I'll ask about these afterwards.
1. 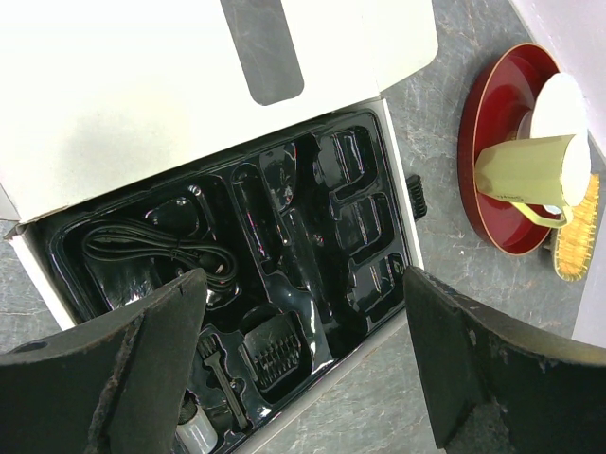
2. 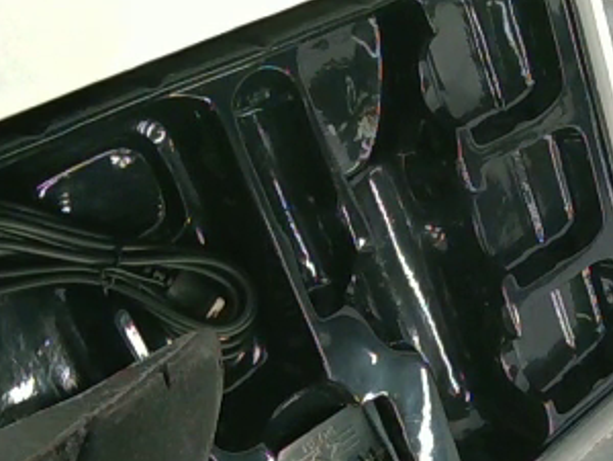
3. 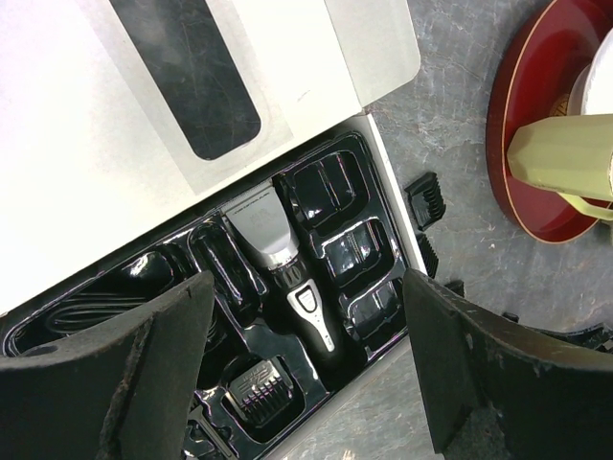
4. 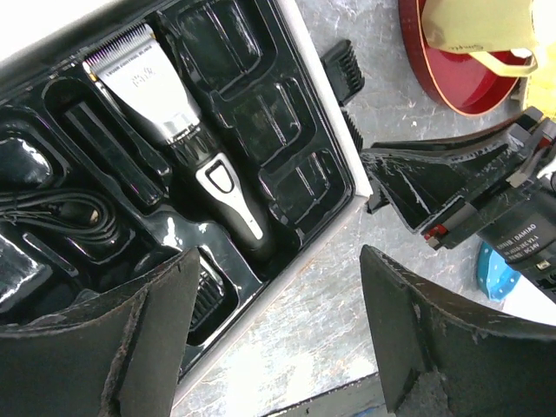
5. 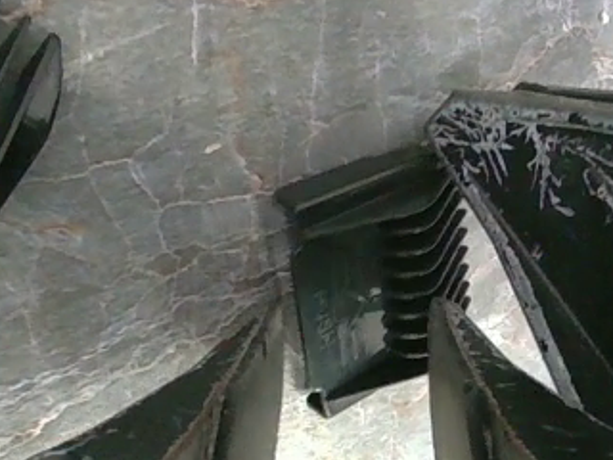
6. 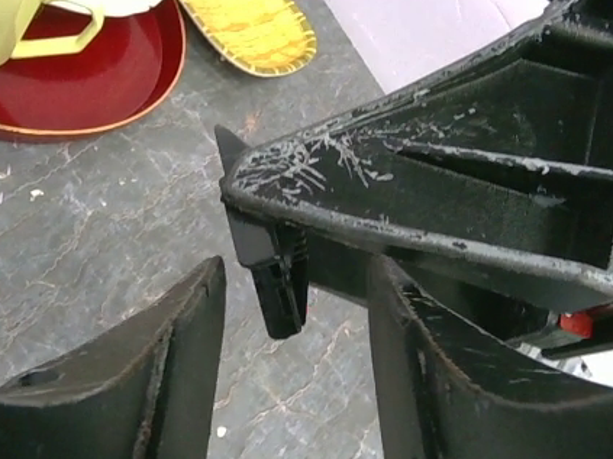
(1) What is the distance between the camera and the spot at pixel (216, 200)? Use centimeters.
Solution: Approx. 47.9 cm.
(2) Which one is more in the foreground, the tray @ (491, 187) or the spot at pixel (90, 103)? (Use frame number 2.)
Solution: The spot at pixel (90, 103).
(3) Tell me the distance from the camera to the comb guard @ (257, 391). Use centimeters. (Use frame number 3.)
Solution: Approx. 28.4 cm.
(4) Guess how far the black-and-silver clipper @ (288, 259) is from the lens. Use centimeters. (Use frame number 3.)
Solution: Approx. 27.0 cm.
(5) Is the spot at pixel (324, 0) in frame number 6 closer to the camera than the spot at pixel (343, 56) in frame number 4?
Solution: No.
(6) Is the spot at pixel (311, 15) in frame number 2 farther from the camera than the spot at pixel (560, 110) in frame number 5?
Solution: Yes.
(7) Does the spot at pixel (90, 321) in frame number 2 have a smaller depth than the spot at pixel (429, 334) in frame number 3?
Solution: No.
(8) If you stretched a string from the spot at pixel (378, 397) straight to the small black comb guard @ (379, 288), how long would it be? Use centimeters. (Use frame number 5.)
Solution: Approx. 3.1 cm.
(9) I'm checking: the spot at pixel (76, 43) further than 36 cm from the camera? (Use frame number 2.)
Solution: No.
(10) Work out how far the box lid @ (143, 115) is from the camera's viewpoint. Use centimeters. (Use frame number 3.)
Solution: Approx. 19.6 cm.
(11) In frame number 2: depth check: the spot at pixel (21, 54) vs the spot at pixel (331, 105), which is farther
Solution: The spot at pixel (331, 105).
